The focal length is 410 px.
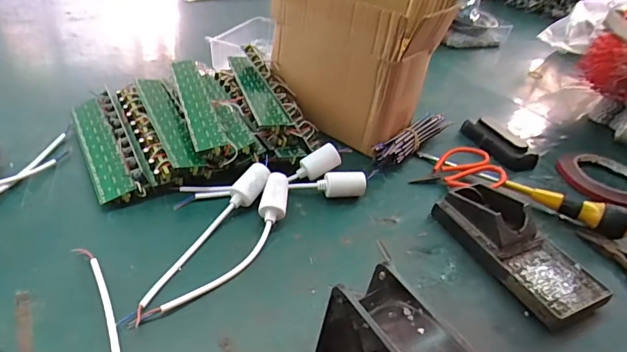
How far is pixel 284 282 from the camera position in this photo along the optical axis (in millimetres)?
379

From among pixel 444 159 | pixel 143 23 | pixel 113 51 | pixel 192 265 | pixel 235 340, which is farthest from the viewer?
pixel 143 23

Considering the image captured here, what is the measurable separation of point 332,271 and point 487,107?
0.541 m

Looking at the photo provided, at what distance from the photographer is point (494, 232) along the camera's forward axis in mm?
426

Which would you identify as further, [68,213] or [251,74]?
[251,74]

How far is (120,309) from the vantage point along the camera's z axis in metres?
0.326

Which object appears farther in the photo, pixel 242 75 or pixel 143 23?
pixel 143 23

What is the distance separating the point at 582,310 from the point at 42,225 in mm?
514

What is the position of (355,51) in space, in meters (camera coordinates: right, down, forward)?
(0.049, -0.148, 0.484)

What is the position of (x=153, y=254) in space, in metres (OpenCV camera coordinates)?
(-0.150, 0.074, 0.379)

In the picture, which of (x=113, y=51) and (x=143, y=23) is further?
(x=143, y=23)

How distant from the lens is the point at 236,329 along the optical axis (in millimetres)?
335

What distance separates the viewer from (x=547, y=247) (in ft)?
1.467

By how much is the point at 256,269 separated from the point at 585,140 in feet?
1.957

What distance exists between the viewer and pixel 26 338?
0.302 metres

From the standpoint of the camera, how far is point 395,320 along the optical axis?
0.235 m

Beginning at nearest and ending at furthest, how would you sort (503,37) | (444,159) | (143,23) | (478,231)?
(478,231) < (444,159) < (143,23) < (503,37)

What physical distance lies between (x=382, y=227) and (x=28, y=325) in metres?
0.335

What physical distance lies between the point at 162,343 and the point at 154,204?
161mm

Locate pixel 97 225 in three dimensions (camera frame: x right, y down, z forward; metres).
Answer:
(-0.215, 0.049, 0.398)

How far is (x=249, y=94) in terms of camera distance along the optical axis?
51.9 cm

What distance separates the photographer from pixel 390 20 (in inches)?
17.16

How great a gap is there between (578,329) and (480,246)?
10.2cm
